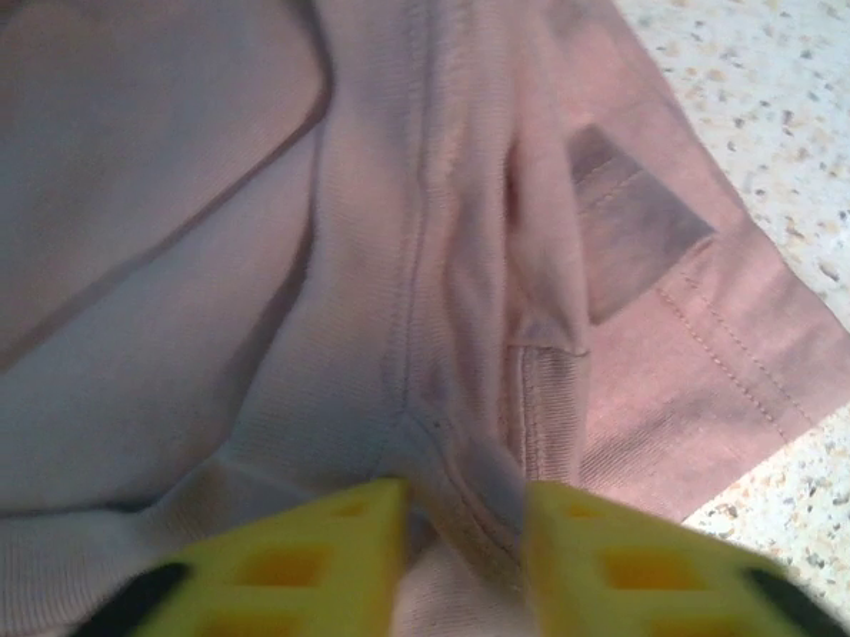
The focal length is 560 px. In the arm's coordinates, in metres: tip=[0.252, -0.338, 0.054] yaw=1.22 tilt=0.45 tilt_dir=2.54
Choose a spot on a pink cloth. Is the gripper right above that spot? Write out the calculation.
Pink cloth: at (350, 223)
Where the gripper would land: (461, 499)
Offset right in the picture ~ -0.020 m
Offset up in the picture ~ 0.048 m
Picture right, in the arm's axes = (cos(yaw), sin(yaw)) = (cos(1.22), sin(1.22)) = (0.344, 0.939)
Picture up, in the arm's axes = (-sin(yaw), cos(yaw)) = (-0.939, 0.344)
Move = offset right * picture right + offset up * picture up = -0.020 * (0.344, 0.939) + 0.048 * (-0.939, 0.344) = (-0.052, -0.002) m
Target = tip + move = (0.252, -0.338) + (-0.052, -0.002) = (0.200, -0.340) m
Length of the move = sqrt((-0.052)**2 + (-0.002)**2) = 0.052 m
Lined up (within 0.02 m)? 0.052 >= 0.02, so no
